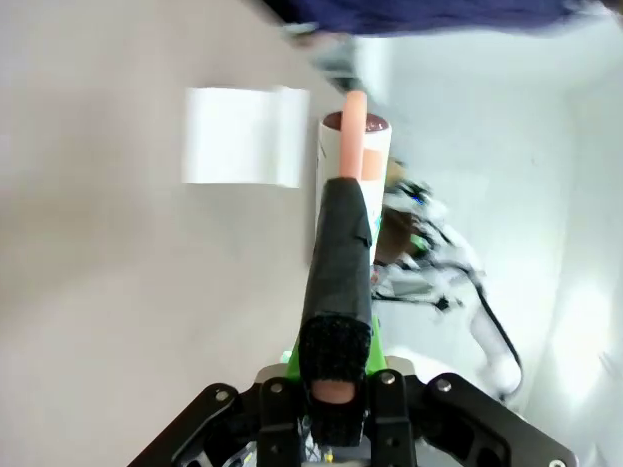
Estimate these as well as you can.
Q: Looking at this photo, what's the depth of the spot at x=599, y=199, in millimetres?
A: 2667
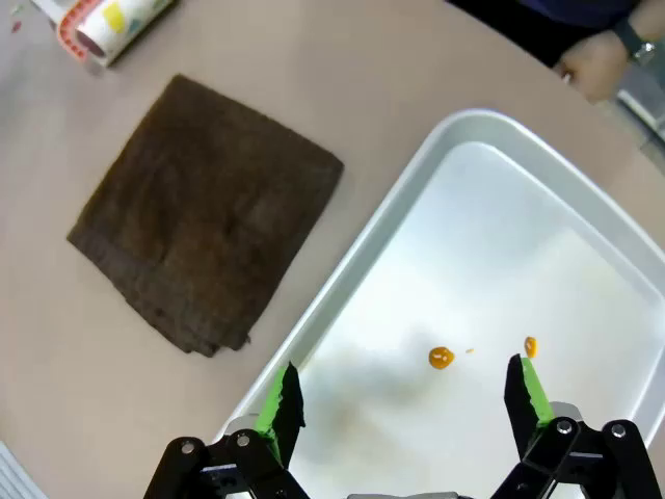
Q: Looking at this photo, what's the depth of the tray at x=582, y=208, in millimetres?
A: 248
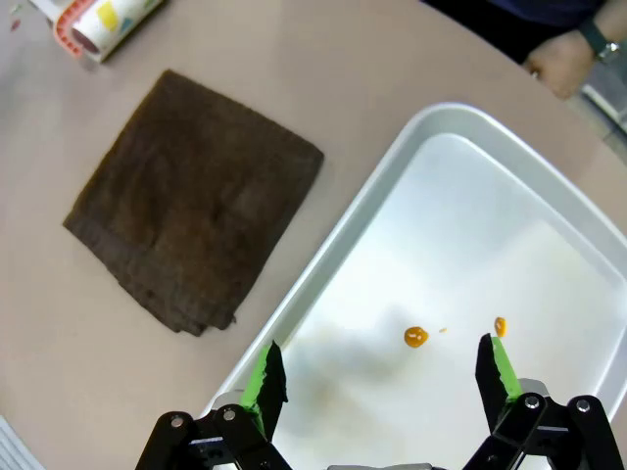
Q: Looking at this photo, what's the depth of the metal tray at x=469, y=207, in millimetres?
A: 252
